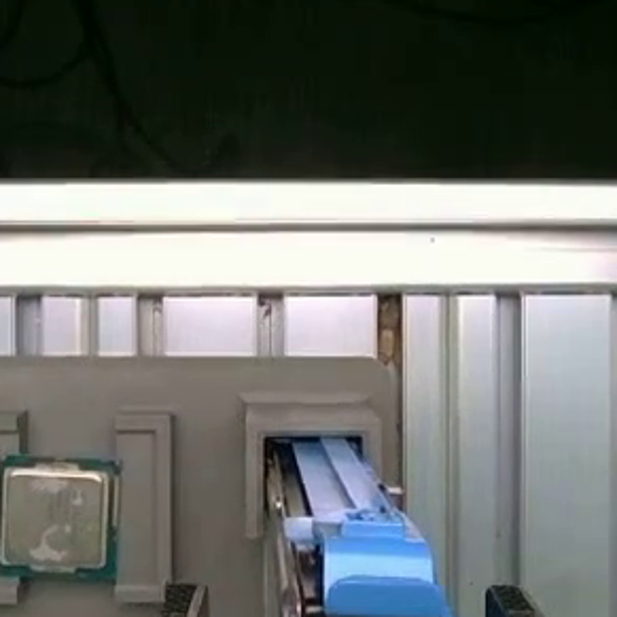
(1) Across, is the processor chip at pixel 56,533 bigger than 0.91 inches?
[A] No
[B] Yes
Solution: B
